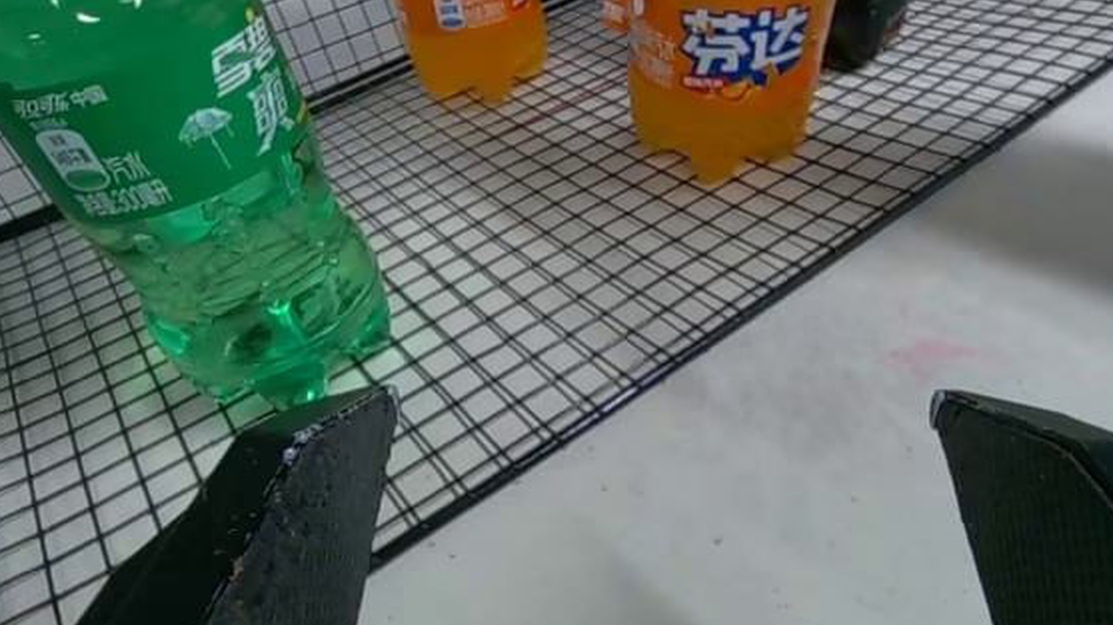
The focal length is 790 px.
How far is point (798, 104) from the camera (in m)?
0.254
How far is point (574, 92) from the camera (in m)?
0.347
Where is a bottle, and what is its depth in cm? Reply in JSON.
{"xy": [118, 48], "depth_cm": 15.3}
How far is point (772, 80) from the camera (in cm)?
23.9
